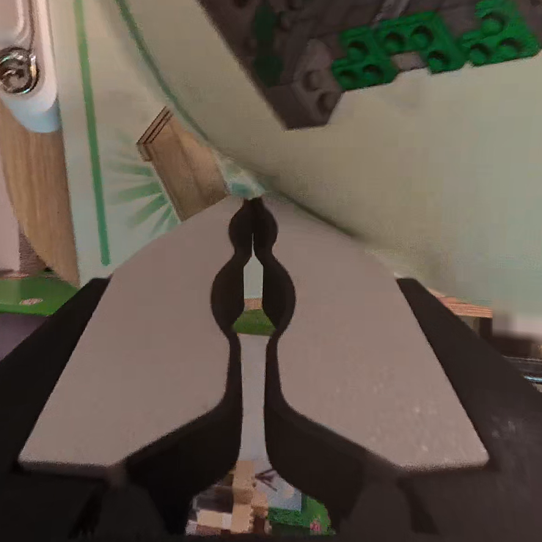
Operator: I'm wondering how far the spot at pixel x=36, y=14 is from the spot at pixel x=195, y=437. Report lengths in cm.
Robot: 10.9 cm
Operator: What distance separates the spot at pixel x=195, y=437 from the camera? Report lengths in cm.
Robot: 7.0 cm
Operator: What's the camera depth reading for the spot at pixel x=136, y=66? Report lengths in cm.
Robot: 12.6 cm
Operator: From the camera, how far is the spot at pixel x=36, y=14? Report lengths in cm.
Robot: 11.5 cm
